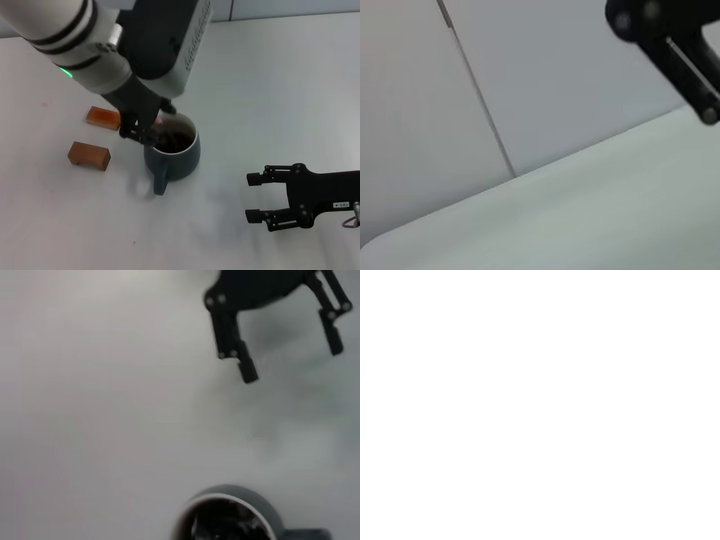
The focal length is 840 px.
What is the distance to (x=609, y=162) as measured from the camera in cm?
81.3

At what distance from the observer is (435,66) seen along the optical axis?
2.798ft

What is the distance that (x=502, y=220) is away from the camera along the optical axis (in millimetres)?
760

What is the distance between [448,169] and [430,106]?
0.066 meters

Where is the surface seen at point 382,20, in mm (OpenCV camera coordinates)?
(-146, -107, 835)

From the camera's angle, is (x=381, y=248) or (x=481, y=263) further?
(x=381, y=248)

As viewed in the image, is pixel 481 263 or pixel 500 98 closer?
pixel 481 263

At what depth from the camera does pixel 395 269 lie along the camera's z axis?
74.1 cm

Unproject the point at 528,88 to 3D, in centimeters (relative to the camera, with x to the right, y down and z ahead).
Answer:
(-1.1, -4.8, 87.7)

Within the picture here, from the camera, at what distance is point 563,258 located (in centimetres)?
62.9

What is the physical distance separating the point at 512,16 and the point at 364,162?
20.4 centimetres

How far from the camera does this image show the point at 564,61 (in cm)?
88.0

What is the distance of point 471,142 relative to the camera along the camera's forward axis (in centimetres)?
87.5

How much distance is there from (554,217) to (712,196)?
0.149m

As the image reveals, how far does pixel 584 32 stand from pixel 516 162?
151mm

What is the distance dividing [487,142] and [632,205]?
24.1 cm

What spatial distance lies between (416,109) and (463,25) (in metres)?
0.094

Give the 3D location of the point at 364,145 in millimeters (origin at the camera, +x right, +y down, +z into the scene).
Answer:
(-169, 11, 853)

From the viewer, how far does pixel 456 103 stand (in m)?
0.864

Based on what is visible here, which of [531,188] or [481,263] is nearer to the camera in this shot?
[481,263]

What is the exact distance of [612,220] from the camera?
0.664 meters
